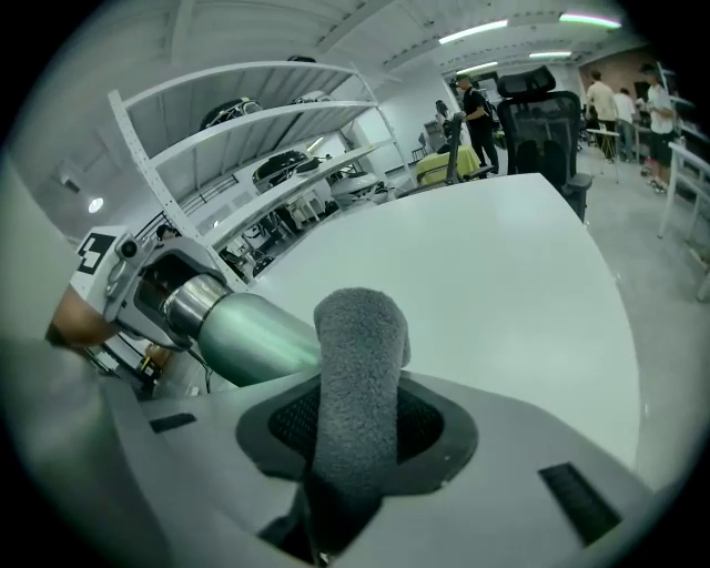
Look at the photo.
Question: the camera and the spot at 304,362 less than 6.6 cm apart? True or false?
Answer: False

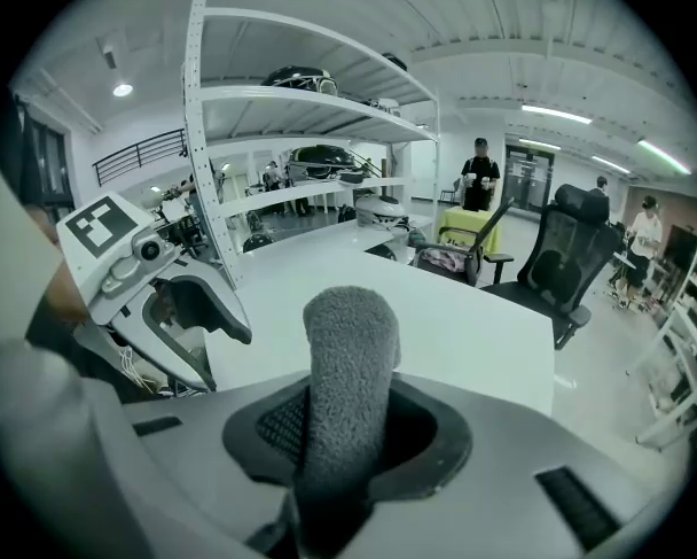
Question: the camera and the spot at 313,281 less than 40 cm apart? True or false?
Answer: False

